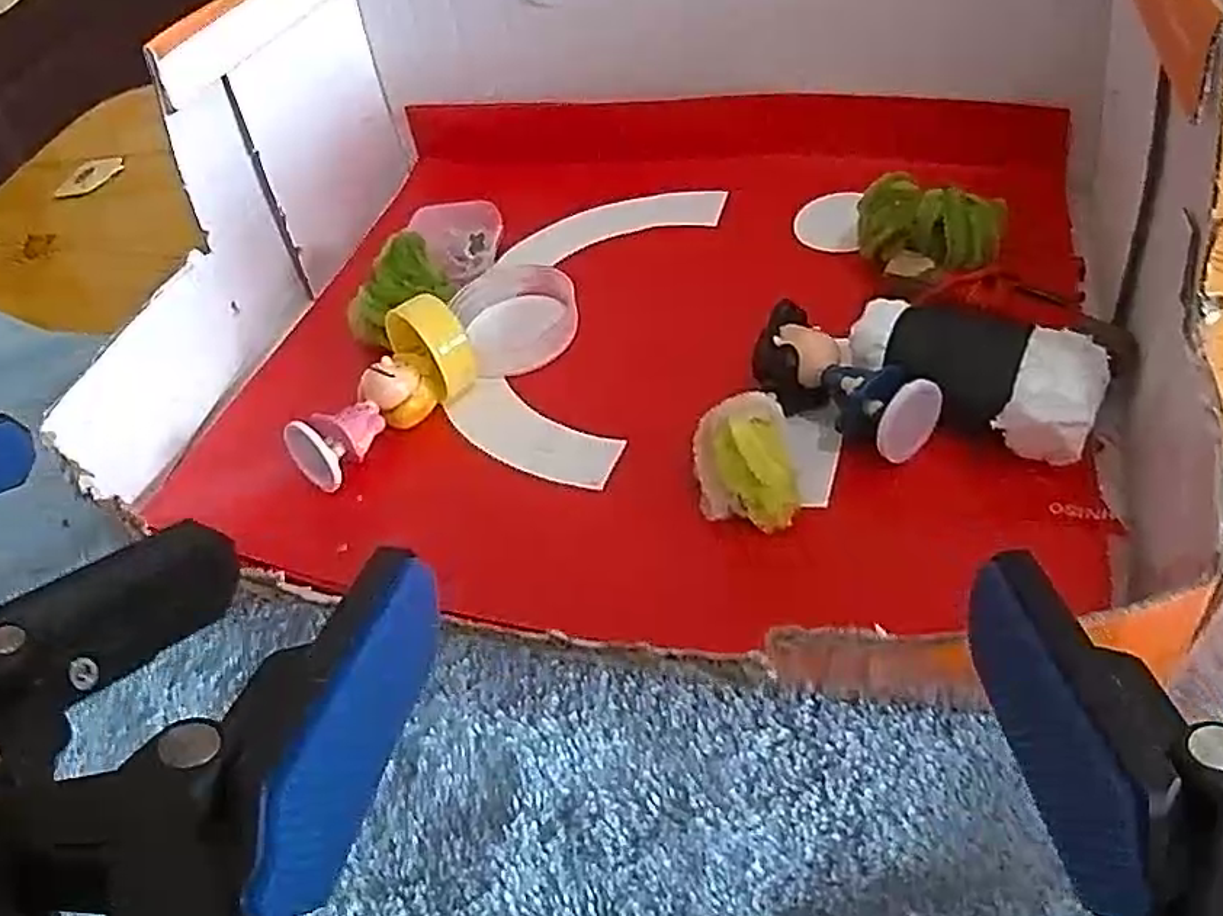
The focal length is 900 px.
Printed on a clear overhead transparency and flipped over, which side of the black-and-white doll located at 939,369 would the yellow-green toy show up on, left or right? right
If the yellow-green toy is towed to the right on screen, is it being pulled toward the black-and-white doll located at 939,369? yes
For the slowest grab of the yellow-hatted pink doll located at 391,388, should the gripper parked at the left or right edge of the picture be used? right
